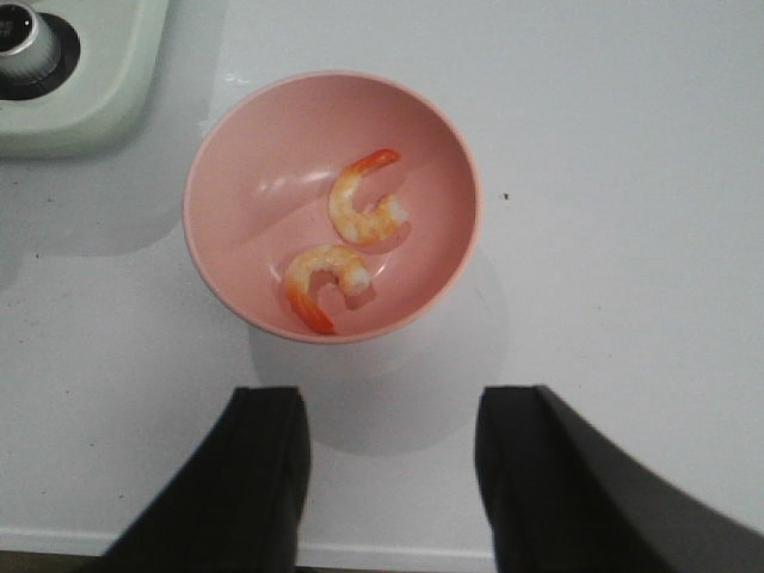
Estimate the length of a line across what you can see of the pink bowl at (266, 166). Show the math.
Physical size: about 13.2 cm
Opposite edges: (184, 207), (479, 207)
Apparent size = 479 - 184 = 295 px
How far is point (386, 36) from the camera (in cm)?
36.8
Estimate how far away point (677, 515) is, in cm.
7.3
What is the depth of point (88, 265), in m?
0.319
